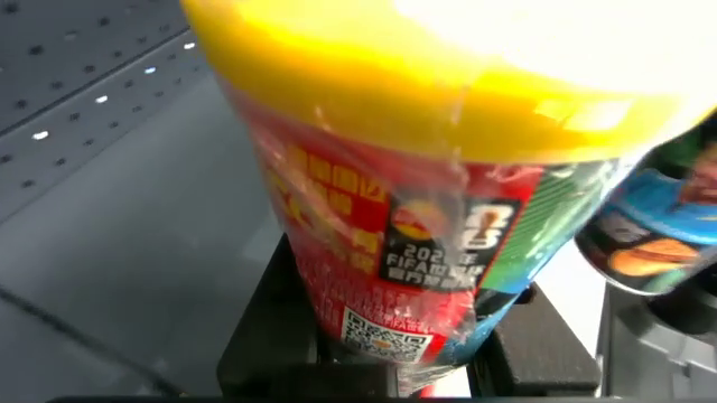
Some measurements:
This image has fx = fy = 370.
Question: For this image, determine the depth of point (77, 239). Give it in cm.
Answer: Estimated at 25.3 cm.

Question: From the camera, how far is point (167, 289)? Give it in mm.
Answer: Maybe 238 mm.

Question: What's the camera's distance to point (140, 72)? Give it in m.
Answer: It's 0.318 m away.

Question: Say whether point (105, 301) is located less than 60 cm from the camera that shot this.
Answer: yes

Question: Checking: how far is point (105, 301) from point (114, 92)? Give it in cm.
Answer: Close to 17.2 cm.

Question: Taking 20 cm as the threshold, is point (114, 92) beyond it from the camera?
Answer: yes

